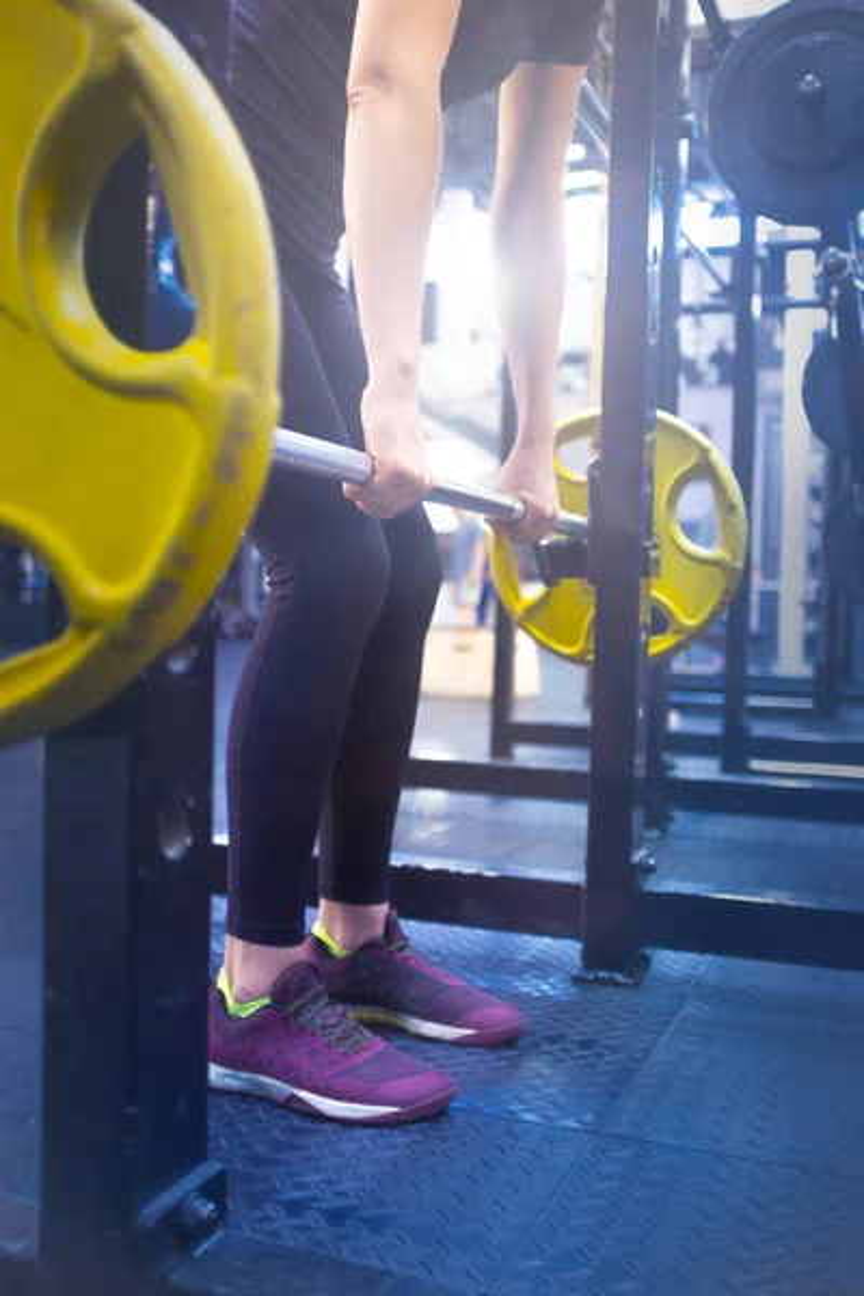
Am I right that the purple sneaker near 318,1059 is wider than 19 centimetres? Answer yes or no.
no
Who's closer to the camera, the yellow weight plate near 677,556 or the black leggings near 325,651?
the black leggings
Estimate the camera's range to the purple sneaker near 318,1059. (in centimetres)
195.6 centimetres
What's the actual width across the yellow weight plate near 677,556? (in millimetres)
385 millimetres
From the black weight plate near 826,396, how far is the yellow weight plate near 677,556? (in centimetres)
75.4 centimetres
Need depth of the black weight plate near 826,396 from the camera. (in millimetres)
3674 millimetres
